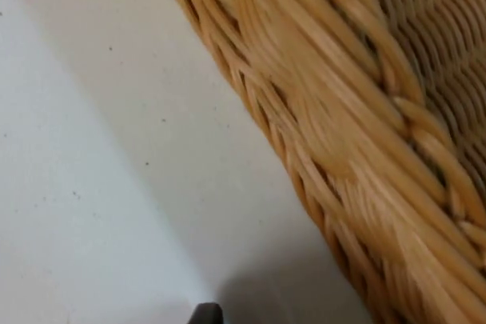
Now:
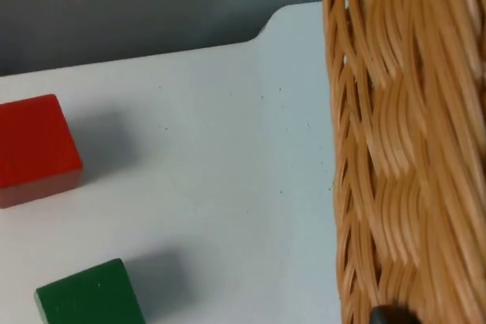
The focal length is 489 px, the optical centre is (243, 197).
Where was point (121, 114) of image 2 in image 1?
out of view
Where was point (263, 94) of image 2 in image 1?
out of view
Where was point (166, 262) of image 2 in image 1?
out of view
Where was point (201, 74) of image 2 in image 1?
out of view
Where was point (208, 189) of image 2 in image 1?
out of view
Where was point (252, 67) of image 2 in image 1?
out of view
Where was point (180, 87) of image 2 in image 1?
out of view
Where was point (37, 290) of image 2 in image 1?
out of view
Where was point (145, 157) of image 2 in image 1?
out of view
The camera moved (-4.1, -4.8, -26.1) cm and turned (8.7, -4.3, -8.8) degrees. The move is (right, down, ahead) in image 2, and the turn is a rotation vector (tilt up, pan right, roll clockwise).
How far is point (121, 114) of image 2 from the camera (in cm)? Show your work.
Match in image 1: out of view, so can't triangulate
Estimated depth ≈ 38.3 cm
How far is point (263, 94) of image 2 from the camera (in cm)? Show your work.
Match in image 1: out of view, so can't triangulate
Estimated depth ≈ 44.3 cm
